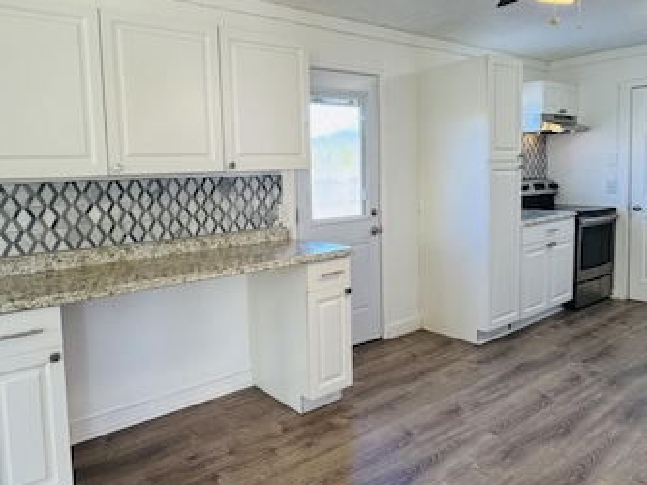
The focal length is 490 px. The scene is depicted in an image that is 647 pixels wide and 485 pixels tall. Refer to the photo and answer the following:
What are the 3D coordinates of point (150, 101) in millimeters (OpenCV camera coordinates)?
(-821, -662, 2209)

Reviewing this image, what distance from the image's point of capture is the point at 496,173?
376 cm

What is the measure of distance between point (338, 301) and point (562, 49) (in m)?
3.60

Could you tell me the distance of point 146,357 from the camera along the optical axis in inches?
107

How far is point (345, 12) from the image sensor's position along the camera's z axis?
3323 millimetres

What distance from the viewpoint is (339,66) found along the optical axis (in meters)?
3.45

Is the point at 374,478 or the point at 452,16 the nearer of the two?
the point at 374,478

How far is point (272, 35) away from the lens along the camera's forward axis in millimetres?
2827

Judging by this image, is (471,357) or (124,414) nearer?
(124,414)

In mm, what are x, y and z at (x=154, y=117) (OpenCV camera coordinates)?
(-808, -593, 2228)

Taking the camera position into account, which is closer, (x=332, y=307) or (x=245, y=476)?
(x=245, y=476)

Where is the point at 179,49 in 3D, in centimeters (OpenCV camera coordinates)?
(-70, -93, 227)

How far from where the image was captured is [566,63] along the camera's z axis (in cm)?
523

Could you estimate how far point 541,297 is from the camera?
434 centimetres

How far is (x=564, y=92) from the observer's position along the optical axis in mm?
4897

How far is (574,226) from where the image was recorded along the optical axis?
4.62m

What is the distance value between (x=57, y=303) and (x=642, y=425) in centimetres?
287

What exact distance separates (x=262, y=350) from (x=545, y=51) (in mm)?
3901

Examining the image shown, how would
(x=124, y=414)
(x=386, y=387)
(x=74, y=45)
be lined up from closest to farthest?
(x=74, y=45), (x=124, y=414), (x=386, y=387)

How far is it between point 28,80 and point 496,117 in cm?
307

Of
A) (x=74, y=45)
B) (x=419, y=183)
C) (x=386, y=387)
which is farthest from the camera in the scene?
(x=419, y=183)

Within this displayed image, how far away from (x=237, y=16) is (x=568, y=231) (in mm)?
3364

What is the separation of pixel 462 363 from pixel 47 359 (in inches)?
105
